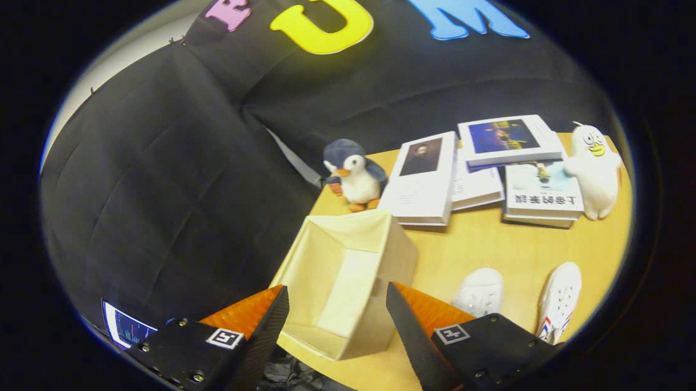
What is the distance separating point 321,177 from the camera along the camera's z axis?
52.91 inches

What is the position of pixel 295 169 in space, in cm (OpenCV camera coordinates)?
(-31.5, -18.3, 120.5)

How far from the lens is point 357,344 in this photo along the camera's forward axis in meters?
0.196

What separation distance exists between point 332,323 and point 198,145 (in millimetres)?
974

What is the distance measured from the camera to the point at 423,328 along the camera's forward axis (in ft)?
0.243

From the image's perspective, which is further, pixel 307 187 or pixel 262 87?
pixel 307 187

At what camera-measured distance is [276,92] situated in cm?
76.8

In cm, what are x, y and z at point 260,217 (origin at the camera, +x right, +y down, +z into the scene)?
(-45.7, 12.8, 99.1)

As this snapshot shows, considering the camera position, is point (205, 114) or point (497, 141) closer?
point (497, 141)

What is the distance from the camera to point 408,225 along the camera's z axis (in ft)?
1.563

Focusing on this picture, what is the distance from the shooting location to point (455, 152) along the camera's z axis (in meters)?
0.438

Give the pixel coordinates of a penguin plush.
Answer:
(354,174)

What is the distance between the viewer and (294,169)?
1187 millimetres

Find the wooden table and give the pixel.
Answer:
(491,242)

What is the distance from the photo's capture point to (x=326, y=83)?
2.164 ft

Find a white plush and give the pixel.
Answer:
(593,169)

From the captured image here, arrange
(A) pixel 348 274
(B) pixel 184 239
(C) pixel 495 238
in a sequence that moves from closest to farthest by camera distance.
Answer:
(C) pixel 495 238 → (A) pixel 348 274 → (B) pixel 184 239

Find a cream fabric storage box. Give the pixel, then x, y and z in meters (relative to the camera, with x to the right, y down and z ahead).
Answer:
(344,280), at (-0.007, 0.235, 0.455)

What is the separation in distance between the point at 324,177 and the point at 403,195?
93.1cm

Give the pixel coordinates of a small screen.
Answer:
[125, 329]

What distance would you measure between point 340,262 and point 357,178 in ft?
0.817

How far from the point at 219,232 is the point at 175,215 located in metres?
0.243
